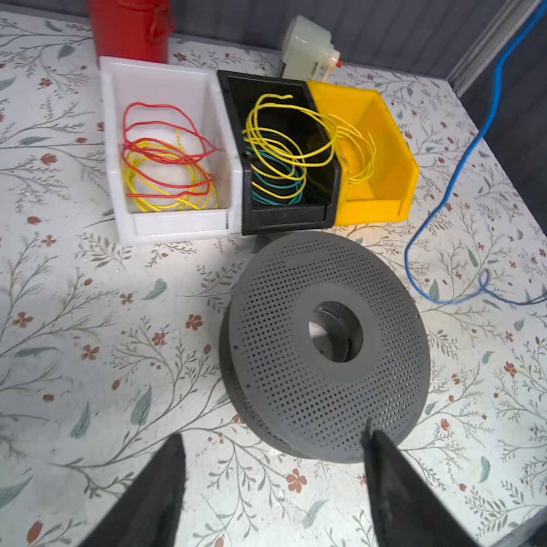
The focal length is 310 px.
Suppose two grippers wait at opposite side edges of the image. Which one, right or left, has the longer reach to the yellow bin seen at (x=385, y=194)?
A: left
B: right
A
When the yellow bin seen at (x=385, y=194) is dragged toward the photo's centre, which side of it leads, right or left?
A: left
B: right
A
